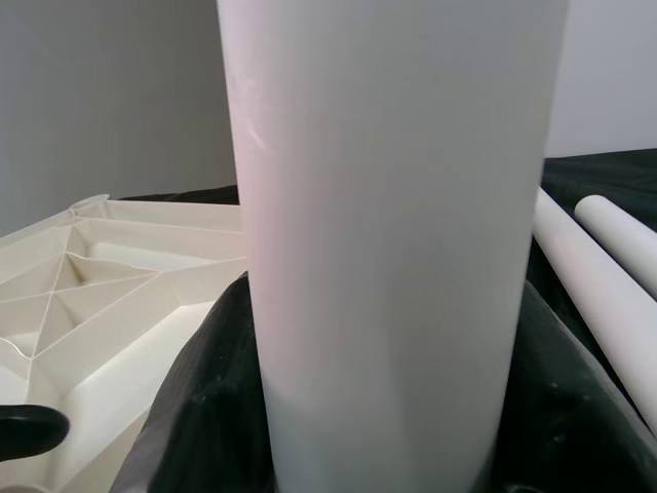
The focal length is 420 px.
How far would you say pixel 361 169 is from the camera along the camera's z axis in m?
0.057

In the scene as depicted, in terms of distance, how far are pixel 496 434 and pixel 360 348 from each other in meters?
0.025

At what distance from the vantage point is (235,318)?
0.064m

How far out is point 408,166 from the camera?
5.7 centimetres

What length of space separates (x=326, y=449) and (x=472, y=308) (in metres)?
0.028

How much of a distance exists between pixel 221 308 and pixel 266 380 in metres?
0.014

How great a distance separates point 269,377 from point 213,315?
0.047 ft

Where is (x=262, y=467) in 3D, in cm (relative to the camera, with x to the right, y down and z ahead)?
(-1.0, 3.3, 6.0)

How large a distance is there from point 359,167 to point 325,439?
3.8 cm

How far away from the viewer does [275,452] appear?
62 millimetres

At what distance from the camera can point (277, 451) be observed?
6.2cm

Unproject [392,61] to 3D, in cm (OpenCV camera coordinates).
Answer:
(0.8, -2.3, 5.3)

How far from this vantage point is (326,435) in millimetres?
58

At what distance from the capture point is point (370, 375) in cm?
5.4

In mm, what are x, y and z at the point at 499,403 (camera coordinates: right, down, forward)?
(24, 23, 59)

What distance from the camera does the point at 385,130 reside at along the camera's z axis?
56 millimetres

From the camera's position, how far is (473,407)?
2.23 inches

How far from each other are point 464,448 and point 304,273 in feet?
0.110
